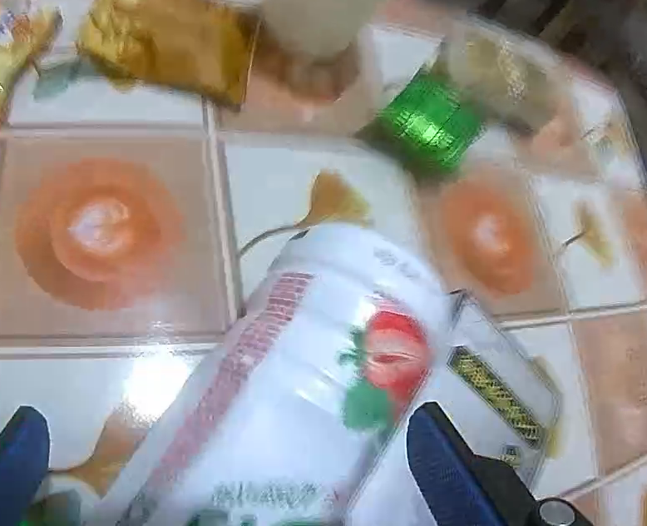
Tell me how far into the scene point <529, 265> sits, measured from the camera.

27.5 cm.

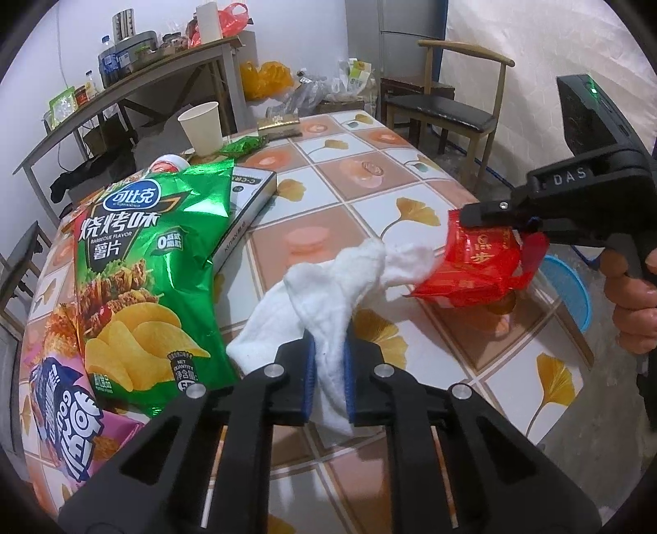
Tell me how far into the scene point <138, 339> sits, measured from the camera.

11.0 cm.

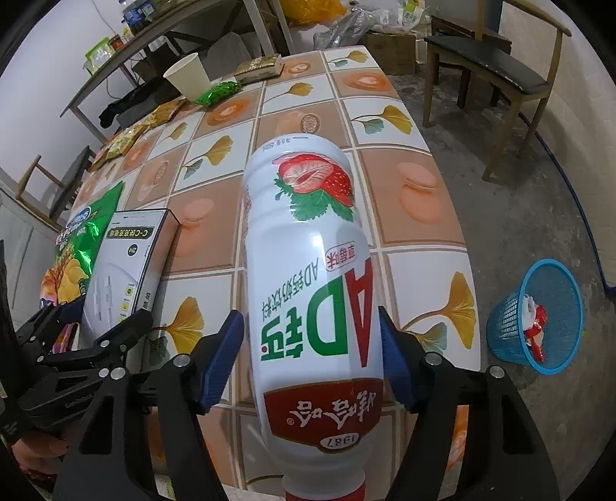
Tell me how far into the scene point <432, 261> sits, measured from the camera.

14.0 cm.

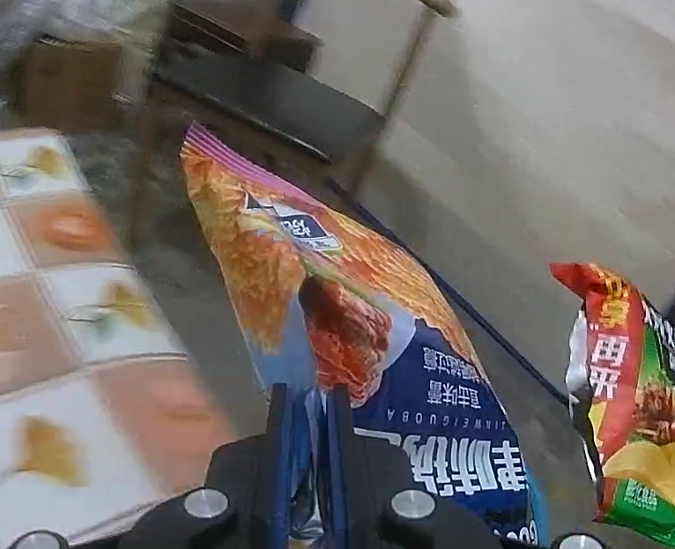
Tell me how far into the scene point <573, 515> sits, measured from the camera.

95.5 cm.

